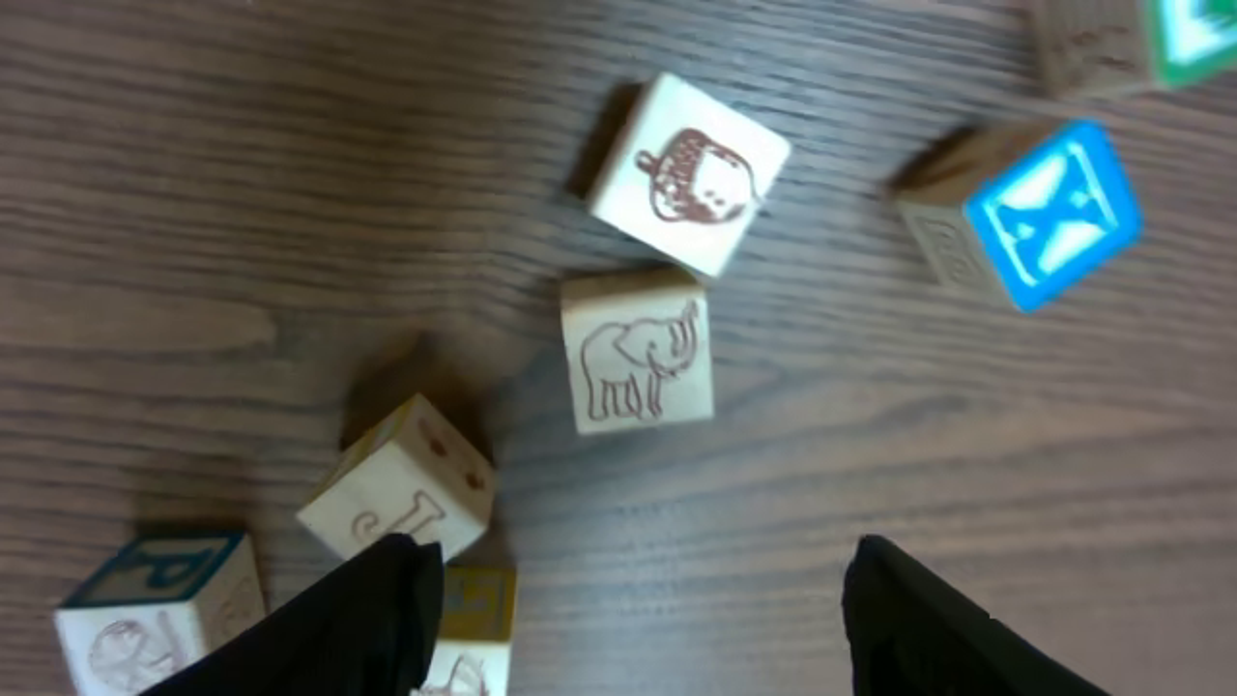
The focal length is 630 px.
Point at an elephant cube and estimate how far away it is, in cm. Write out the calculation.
Pixel: (638, 348)
Edge pixels: (567, 358), (707, 341)
Apparent size = sqrt((707 - 567)^2 + (358 - 341)^2) = 141 px
Physical size ≈ 3.0 cm
Distance from the camera = focal length * physical size / apparent size = 630 * 3.0 / 141 = 13.4 cm
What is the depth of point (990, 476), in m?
0.19
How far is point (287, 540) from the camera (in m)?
0.17
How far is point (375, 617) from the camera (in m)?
0.08
